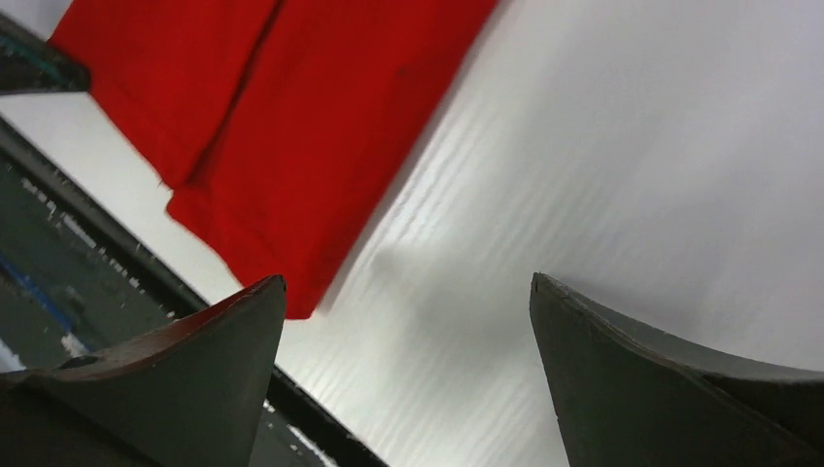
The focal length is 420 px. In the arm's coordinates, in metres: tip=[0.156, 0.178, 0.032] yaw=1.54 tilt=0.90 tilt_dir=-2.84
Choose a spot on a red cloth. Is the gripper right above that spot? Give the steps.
Red cloth: pixel (270, 97)
Spot straight below the gripper: (429, 274)
Error right in the image ≈ -0.072 m
Error up in the image ≈ 0.076 m
Image right, in the arm's axes = (cos(yaw), sin(yaw)) = (cos(1.54), sin(1.54)) = (0.031, 1.000)
Image up, in the arm's axes = (-sin(yaw), cos(yaw)) = (-1.000, 0.031)
Move = error right · image right + error up · image up = -0.072 · (0.031, 1.000) + 0.076 · (-1.000, 0.031) = (-0.078, -0.070) m
Goal = tip + move = (0.156, 0.178) + (-0.078, -0.070) = (0.078, 0.108) m
Length of the move = √((-0.078)² + (-0.070)²) = 0.105 m
Lined up (within 0.02 m)? 0.105 ≥ 0.02, so no
